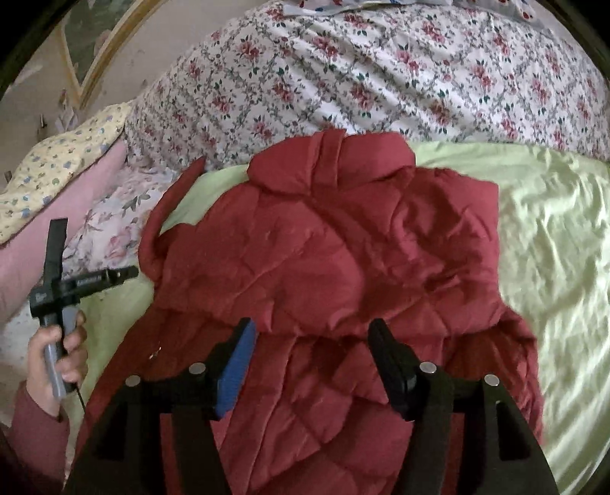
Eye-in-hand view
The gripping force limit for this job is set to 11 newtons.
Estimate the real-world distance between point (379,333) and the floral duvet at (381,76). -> around 41.1 cm
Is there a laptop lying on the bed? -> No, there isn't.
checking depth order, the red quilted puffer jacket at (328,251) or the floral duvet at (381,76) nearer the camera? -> the red quilted puffer jacket
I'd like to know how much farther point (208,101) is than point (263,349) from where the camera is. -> around 19.3 cm
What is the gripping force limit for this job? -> The gripping force limit is 11 newtons.
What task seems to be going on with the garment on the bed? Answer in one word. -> Folding
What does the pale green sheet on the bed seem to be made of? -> It seems to be made of fabric.
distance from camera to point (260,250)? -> around 25.6 cm
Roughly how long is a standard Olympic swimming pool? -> 50 metres
